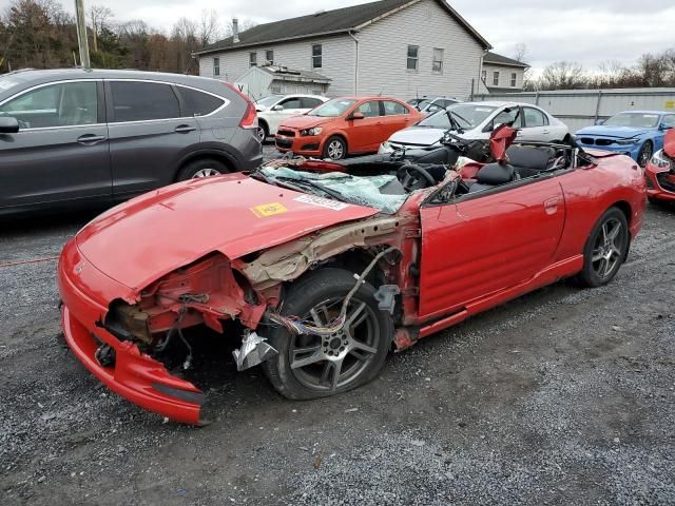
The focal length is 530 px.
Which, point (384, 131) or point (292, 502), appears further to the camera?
point (384, 131)

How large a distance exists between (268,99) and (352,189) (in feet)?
51.0

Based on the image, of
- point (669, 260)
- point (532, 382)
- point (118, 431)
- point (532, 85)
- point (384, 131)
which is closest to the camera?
point (118, 431)

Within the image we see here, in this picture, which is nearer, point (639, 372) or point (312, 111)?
point (639, 372)

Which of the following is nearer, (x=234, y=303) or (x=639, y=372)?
(x=234, y=303)

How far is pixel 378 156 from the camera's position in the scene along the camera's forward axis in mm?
4391

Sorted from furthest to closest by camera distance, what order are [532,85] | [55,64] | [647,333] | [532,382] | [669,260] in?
1. [532,85]
2. [55,64]
3. [669,260]
4. [647,333]
5. [532,382]

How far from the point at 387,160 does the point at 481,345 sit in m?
1.67

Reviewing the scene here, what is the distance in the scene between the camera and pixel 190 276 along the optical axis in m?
2.51

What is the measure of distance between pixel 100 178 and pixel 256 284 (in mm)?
4117

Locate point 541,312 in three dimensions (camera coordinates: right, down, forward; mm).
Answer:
(1622, 474, 4184)

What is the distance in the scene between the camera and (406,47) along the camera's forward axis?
27.0m

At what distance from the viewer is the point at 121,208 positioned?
3.40 meters

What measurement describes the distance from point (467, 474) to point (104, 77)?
18.4ft

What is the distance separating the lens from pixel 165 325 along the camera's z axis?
2.52 meters

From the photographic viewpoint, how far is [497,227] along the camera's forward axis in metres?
3.42

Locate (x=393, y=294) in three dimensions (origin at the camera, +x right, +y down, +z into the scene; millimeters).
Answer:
(309, 228, 2885)

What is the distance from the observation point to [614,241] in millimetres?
4656

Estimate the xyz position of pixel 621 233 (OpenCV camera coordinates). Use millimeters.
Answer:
(2527, -173, 4680)

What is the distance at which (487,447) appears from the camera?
2.56 metres

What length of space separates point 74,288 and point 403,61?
26.7m

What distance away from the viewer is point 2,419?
2.67 metres

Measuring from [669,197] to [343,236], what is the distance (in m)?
7.09
